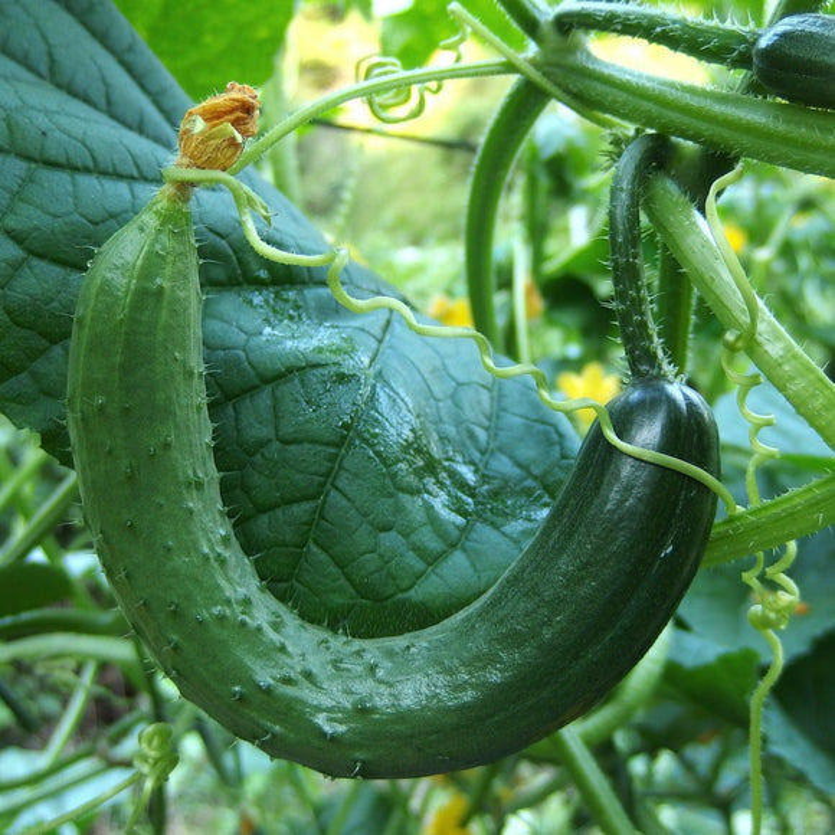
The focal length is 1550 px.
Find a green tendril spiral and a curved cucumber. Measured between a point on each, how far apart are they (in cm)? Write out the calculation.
Green tendril spiral: at (426, 328), depth ≈ 34.2 cm
Curved cucumber: at (323, 670), depth ≈ 33.4 cm
Offset in the image plane ≈ 7.7 cm
Depth offset = 34.2 − 33.4 = 0.8 cm
Distance = √(offset in the image plane² + depth offset²) = √(7.7² + 0.8²) = 7.7 cm
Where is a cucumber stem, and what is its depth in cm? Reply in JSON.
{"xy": [490, 196], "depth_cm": 42.8}
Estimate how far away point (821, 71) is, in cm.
33.1
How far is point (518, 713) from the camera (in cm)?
32.3
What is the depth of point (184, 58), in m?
0.493
